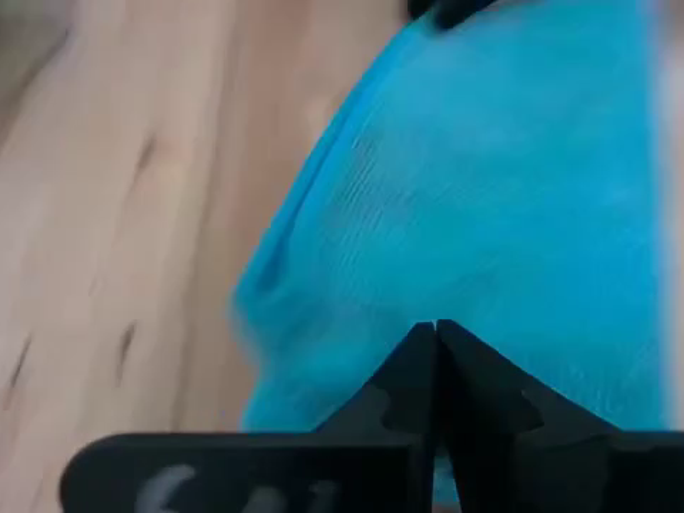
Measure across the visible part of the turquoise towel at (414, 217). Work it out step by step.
Real span ≈ 13.0 cm
Edge pixels: (274, 220), (658, 213)
Apparent span = √((658 − 274)² + (220 − 213)²) = 384 px
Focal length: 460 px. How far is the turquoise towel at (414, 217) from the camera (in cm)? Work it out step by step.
Distance = focal length × real span ÷ apparent span = 460 × 13.0 ÷ 384 = 15.6 cm
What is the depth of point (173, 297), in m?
0.138
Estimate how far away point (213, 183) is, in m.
0.165
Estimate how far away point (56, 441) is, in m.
0.115
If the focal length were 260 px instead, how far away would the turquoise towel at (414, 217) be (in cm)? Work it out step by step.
Distance = focal length × real span ÷ apparent span = 260 × 13.0 ÷ 384 = 8.8 cm
